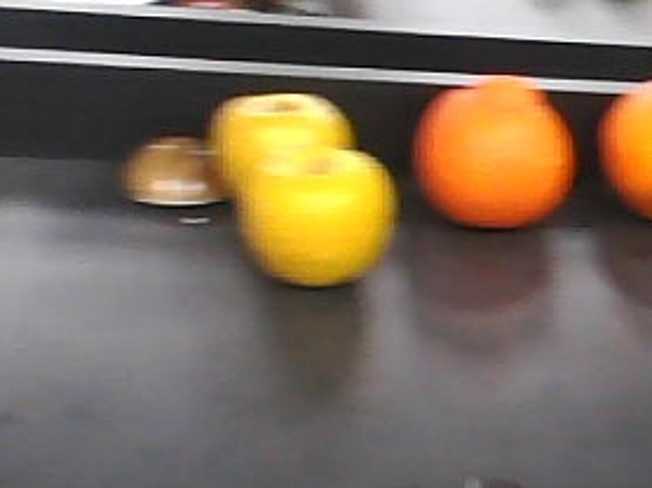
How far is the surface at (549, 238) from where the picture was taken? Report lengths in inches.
about 29.6 in
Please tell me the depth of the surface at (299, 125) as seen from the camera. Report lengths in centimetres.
about 72.9 cm
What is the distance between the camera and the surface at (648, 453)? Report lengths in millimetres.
about 544 mm
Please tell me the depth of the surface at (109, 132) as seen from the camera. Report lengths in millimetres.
about 812 mm
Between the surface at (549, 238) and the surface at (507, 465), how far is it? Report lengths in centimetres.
about 25.2 cm
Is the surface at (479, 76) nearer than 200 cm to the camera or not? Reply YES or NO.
YES
